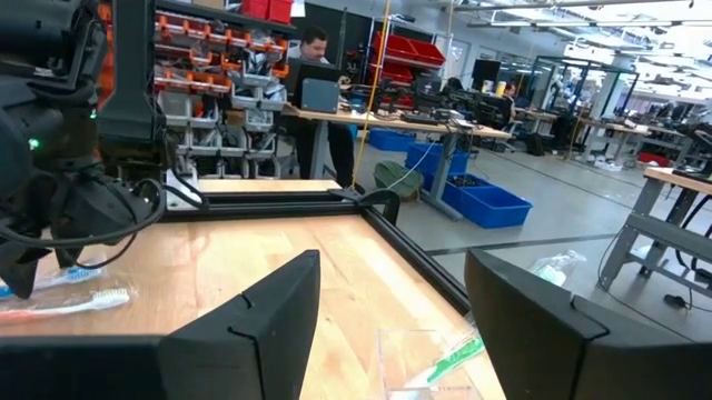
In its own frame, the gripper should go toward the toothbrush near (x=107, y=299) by 0.269 m to the left and 0.168 m down.
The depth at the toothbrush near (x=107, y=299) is 0.366 m.
